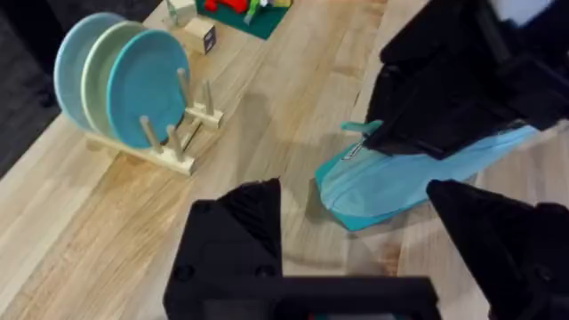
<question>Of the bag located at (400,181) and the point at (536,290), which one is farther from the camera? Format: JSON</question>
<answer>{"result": "bag located at (400,181)"}</answer>
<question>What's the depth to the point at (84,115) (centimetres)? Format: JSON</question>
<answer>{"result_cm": 28.2}</answer>
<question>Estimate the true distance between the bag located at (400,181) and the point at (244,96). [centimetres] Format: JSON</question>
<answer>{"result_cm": 22.1}</answer>
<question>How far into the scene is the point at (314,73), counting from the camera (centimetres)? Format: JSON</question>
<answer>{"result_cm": 44.0}</answer>
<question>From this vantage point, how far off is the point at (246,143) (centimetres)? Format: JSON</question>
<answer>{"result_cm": 37.7}</answer>
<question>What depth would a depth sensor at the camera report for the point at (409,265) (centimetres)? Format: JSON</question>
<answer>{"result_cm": 32.9}</answer>
